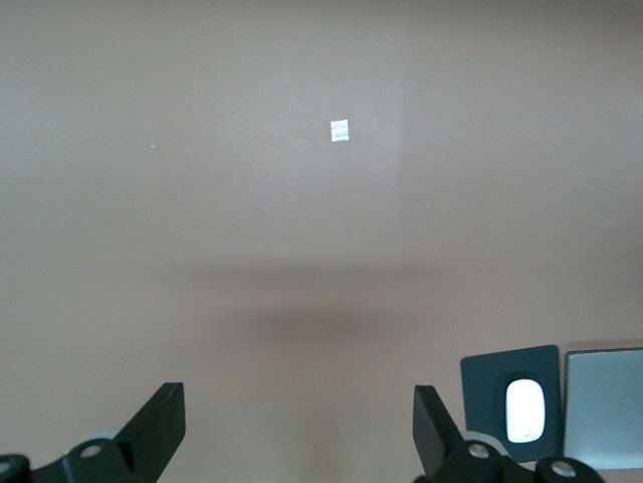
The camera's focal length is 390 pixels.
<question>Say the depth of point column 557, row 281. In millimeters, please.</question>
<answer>Roughly 611 millimeters from the viewpoint.</answer>
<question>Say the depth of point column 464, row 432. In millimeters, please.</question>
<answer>Roughly 621 millimeters from the viewpoint.</answer>
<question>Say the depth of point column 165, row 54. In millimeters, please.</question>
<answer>Roughly 554 millimeters from the viewpoint.</answer>
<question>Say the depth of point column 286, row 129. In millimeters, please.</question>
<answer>Roughly 573 millimeters from the viewpoint.</answer>
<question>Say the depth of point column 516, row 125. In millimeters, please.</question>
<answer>Roughly 572 millimeters from the viewpoint.</answer>
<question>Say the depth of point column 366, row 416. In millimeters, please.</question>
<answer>Roughly 648 millimeters from the viewpoint.</answer>
